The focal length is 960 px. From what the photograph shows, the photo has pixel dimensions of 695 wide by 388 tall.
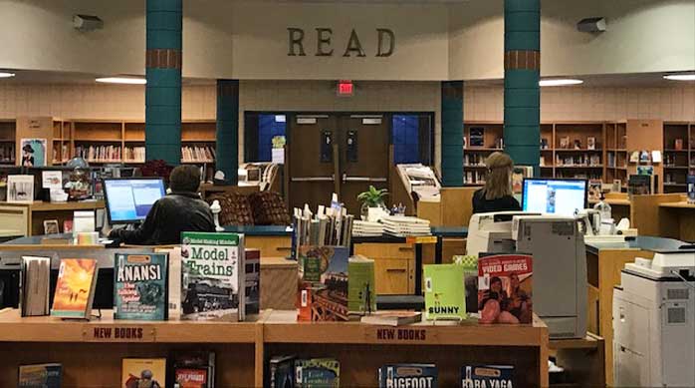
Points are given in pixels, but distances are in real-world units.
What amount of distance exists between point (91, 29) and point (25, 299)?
1070 centimetres

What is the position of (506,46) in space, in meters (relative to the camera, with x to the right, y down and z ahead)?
(2.04, -1.89, 12.31)

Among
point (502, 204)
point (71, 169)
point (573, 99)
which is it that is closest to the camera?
point (502, 204)

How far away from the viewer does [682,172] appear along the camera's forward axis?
1795 centimetres

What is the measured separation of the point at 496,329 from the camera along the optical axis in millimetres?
3773

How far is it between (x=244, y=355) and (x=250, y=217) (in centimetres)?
727

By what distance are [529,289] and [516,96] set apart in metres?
8.77

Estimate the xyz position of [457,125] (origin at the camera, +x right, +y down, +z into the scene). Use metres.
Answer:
(1.90, -1.18, 16.53)

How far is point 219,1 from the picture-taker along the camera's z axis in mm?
15273

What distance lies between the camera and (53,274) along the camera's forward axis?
4.07 m

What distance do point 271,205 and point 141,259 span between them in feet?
26.7

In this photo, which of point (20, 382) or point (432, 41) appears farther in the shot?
point (432, 41)

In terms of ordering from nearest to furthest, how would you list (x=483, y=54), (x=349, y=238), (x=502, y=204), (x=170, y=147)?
(x=349, y=238) < (x=502, y=204) < (x=170, y=147) < (x=483, y=54)

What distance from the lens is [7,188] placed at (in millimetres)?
9680

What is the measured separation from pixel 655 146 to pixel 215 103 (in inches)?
315

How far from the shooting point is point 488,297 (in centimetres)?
381

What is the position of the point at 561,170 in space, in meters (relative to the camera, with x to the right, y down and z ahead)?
(4.06, -0.45, 18.25)

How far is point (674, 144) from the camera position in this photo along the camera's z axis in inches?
698

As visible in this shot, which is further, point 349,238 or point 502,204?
point 502,204

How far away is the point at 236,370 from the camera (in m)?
4.01

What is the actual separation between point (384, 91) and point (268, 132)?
2239mm

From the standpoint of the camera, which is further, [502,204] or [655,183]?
[655,183]

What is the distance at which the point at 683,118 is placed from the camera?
1759 cm
